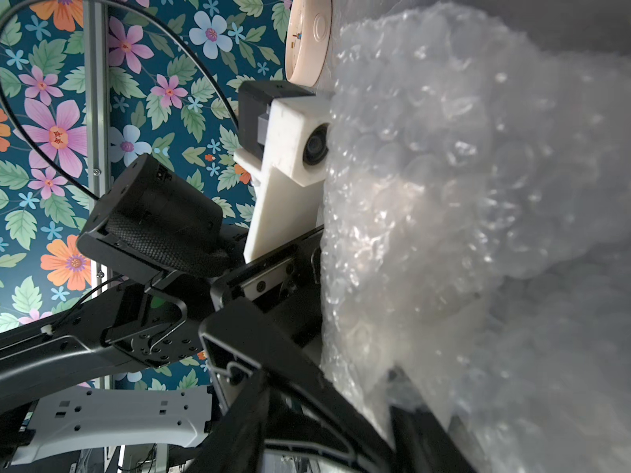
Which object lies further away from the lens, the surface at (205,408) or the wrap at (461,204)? The surface at (205,408) is farther.
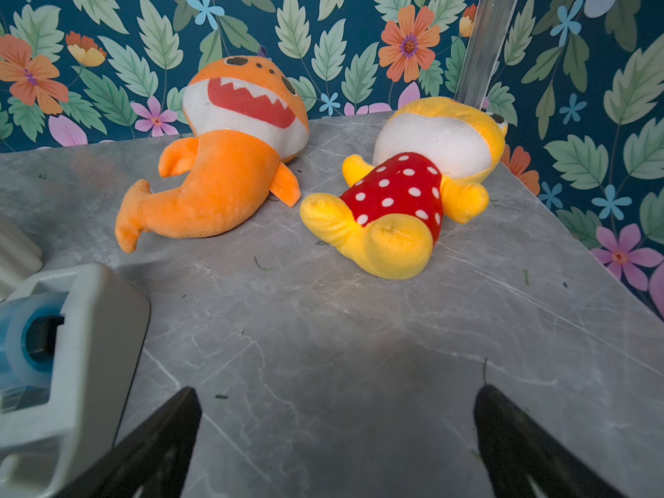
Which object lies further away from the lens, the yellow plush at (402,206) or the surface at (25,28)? The surface at (25,28) is farther.
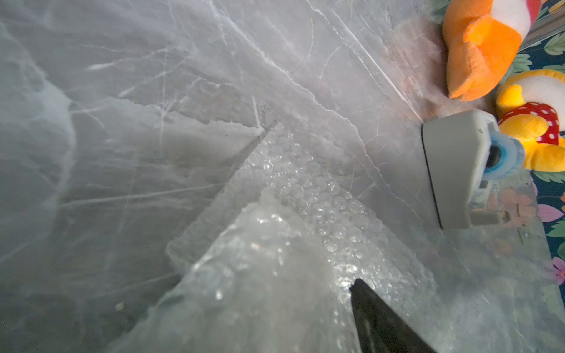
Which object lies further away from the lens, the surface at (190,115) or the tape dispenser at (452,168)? The tape dispenser at (452,168) is farther.
